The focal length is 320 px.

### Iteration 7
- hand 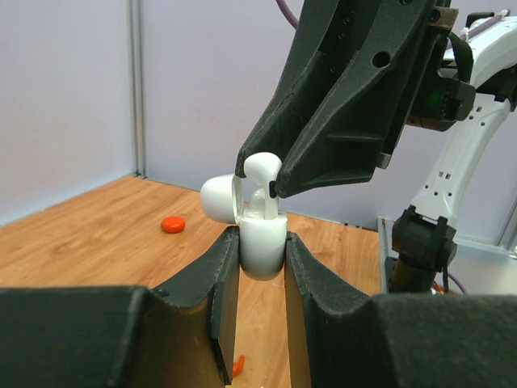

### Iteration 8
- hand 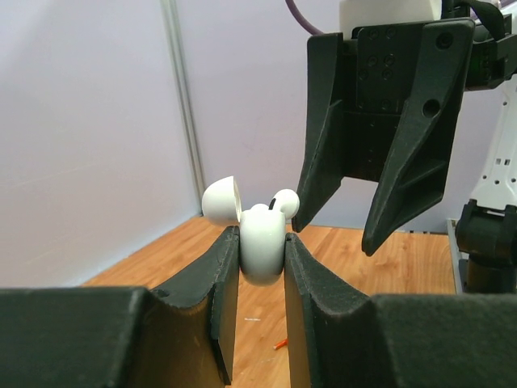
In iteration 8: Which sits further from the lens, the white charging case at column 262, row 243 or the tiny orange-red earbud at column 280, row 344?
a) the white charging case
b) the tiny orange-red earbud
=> b)
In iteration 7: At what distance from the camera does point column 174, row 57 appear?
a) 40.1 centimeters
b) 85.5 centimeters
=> b)

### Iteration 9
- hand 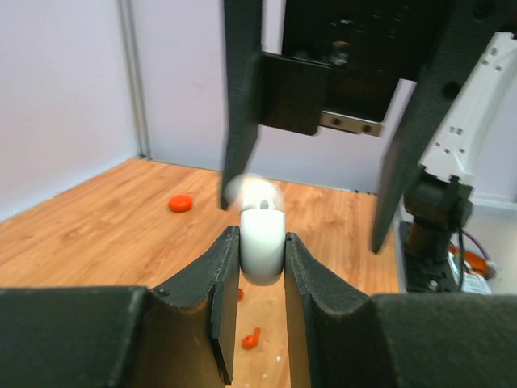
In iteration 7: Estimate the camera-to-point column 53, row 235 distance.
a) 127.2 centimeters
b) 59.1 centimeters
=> b)
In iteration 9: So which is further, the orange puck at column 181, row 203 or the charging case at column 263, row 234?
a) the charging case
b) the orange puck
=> b)
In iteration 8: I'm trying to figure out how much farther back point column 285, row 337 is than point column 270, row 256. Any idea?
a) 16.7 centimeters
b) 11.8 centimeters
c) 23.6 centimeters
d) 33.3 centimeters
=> d)
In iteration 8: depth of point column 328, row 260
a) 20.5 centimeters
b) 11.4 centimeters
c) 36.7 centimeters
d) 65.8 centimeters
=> d)
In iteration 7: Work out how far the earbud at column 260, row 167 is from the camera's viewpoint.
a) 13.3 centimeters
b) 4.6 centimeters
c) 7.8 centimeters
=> a)
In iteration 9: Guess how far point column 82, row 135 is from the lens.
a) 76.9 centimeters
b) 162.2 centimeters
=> a)
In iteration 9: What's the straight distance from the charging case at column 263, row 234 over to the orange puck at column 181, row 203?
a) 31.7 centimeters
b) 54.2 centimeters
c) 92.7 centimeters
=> b)
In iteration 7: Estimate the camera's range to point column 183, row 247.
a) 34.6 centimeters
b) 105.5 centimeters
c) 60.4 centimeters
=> c)
